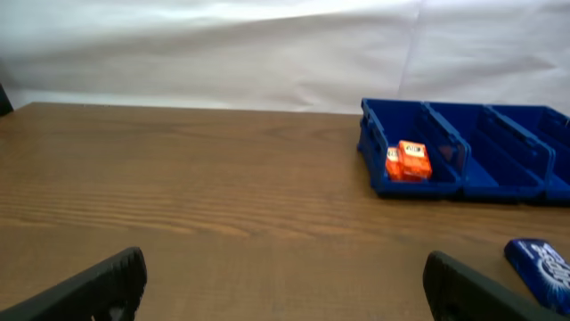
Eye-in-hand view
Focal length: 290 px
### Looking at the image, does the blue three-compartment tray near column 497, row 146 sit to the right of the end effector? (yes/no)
yes

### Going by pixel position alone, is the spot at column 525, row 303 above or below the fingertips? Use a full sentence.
In the photo, the spot at column 525, row 303 is below the fingertips.

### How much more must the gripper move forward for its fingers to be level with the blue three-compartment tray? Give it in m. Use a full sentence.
Depth-wise, along the approach, the blue three-compartment tray lies in front of the fingers by 0.323 m.

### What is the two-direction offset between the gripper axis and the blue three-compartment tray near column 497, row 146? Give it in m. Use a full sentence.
Aligning the claw with the blue three-compartment tray near column 497, row 146 in the gripper's frame takes 0.291 m to the right and 0.090 m down.

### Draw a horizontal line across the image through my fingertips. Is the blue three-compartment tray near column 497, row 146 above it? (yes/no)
Yes.

